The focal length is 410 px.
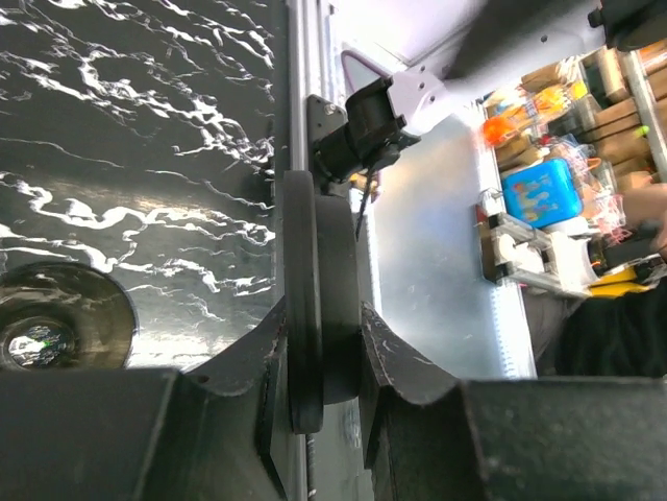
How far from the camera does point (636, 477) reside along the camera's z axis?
0.029 metres

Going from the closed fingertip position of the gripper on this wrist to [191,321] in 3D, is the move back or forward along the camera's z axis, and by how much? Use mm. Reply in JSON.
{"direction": "forward", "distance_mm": 241}

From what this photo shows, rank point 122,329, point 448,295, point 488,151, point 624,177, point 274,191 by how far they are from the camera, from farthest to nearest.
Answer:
point 624,177, point 488,151, point 448,295, point 274,191, point 122,329

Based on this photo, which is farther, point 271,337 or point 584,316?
point 584,316

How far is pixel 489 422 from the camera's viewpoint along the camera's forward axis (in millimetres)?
33

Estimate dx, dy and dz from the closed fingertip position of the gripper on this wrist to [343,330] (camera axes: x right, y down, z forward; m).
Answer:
(0.004, 0.002, -0.037)

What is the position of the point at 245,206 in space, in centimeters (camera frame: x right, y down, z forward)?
(-10.3, -5.5, 46.7)

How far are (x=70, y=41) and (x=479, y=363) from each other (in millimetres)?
715

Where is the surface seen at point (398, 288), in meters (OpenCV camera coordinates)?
(0.095, 0.051, 0.608)

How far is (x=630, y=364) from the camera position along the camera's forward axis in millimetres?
893

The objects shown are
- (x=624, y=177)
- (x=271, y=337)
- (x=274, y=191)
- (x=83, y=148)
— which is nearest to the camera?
(x=271, y=337)

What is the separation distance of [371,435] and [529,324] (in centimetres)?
98.0

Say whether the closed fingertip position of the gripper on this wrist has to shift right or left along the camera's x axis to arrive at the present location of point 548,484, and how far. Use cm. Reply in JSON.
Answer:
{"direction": "right", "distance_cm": 1.7}

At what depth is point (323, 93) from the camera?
0.612m

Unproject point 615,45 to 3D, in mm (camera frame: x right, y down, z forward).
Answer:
(238, -177, 342)

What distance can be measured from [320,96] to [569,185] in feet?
8.581

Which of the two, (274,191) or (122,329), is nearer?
(122,329)

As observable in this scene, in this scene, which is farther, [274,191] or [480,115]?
[480,115]

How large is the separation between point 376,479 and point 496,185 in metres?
0.967

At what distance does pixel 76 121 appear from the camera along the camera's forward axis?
1.205ft

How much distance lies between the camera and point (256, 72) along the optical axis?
0.535m

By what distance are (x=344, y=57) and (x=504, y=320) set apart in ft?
1.891

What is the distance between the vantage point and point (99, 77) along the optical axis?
393mm

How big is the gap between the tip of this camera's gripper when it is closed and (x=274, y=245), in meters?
0.341

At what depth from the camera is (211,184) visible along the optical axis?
44.5 centimetres

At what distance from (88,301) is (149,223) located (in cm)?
9.0

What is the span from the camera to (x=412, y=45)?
0.787 meters
